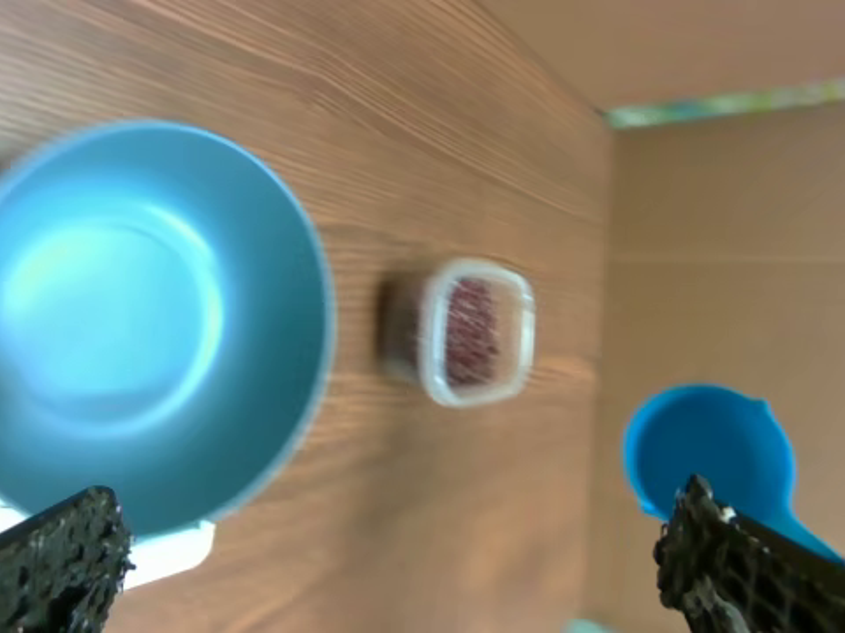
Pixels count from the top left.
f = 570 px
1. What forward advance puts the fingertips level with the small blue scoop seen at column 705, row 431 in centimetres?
around 21.6 cm
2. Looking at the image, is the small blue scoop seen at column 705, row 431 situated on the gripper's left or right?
right
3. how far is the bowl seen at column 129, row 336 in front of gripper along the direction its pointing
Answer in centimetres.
around 18.0 cm
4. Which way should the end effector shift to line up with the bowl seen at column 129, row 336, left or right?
left
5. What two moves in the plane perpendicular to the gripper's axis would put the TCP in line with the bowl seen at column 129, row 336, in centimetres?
left by 13.8 cm, then down by 6.2 cm
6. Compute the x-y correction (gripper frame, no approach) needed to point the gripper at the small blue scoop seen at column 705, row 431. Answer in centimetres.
right by 18.5 cm, then down by 14.7 cm
